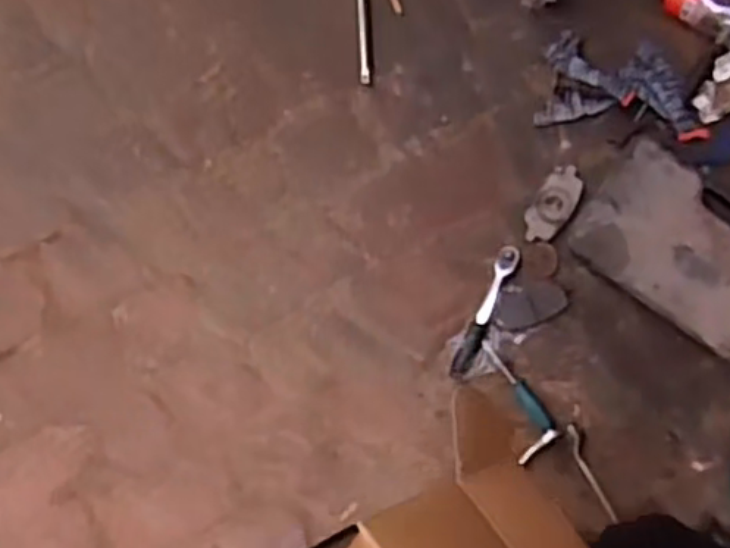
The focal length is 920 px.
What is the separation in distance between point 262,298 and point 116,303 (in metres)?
0.22

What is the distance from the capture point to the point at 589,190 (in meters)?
1.26

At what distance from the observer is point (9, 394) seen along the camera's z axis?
1413 millimetres

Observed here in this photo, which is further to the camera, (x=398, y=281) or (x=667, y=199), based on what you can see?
(x=398, y=281)

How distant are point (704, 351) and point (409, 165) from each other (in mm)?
492

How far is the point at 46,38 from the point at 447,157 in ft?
1.93

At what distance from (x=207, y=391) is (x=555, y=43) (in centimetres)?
69.4

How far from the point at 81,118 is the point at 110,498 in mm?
545

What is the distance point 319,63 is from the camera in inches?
53.09

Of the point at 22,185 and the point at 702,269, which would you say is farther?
the point at 22,185

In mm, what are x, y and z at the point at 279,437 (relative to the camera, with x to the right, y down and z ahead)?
(-117, 237, 1335)

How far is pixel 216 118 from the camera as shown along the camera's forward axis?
1368 millimetres

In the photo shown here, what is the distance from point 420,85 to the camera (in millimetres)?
1339

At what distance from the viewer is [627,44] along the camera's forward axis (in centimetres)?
128.4

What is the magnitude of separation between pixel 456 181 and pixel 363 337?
25.8 cm

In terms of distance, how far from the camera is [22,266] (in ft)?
4.64

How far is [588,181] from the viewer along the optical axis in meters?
1.27

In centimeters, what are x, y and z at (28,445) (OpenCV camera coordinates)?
(-48.6, 25.7, 140.8)

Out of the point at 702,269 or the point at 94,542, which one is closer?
the point at 702,269

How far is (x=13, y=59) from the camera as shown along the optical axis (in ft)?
4.62

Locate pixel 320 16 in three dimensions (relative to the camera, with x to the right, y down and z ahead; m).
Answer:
(-0.053, -0.355, 1.353)
